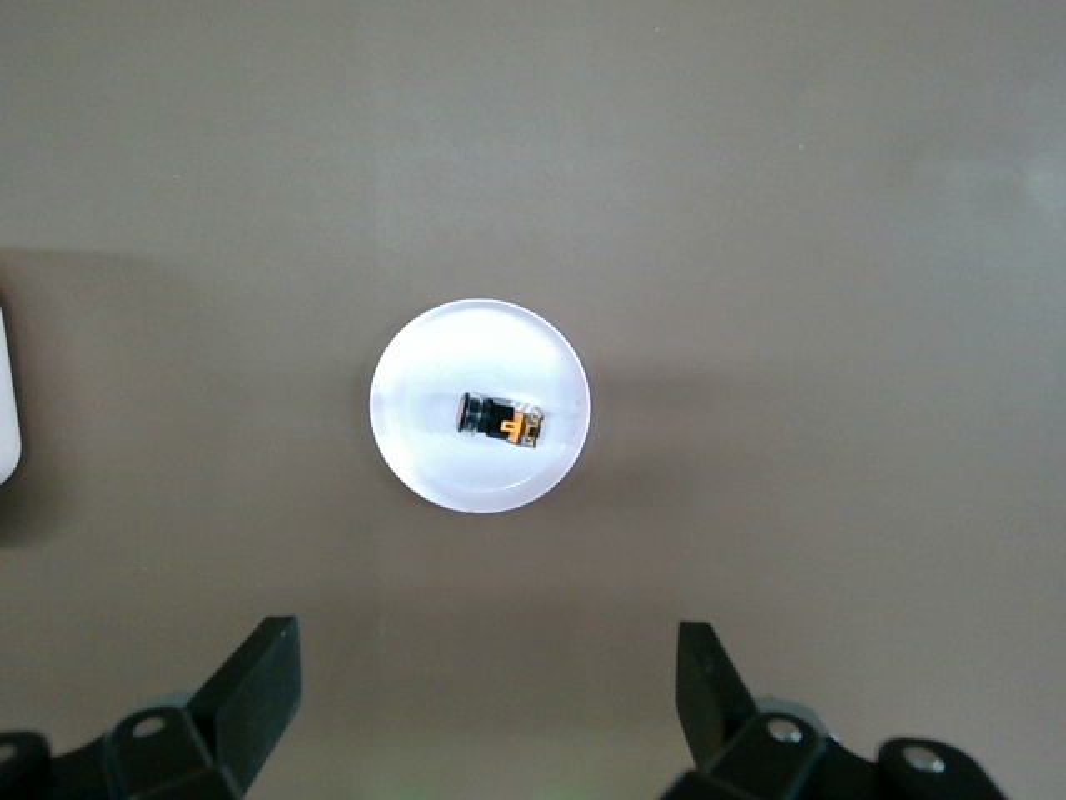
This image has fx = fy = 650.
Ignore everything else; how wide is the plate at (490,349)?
0.186 m
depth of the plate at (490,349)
0.549 m
